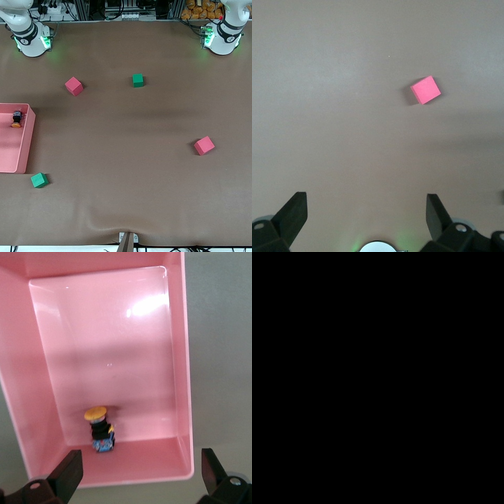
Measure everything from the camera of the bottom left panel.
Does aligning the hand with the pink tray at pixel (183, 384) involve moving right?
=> yes
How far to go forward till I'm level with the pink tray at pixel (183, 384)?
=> It's 13.0 cm.
